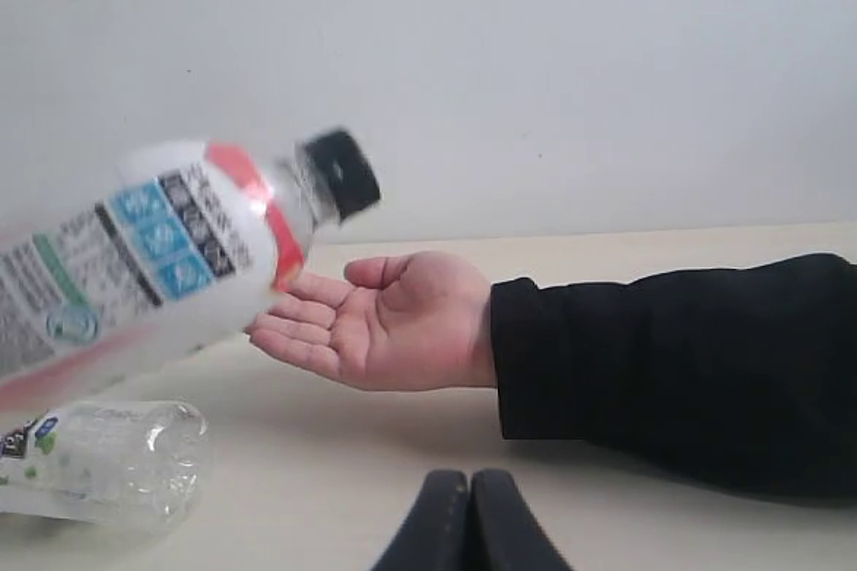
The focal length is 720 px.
To close the gap between the bottle at <118, 463> and the black sleeve at <780, 378> by moving only the bottle at <118, 463>, which way should the arm slide it in the image, right or left?
Answer:
Right
If a card slides sideways across the lens and the black sleeve at <780, 378> is still visible after the bottle at <118, 463> is hidden, which side did the card come from, right or left?
Answer:
Left
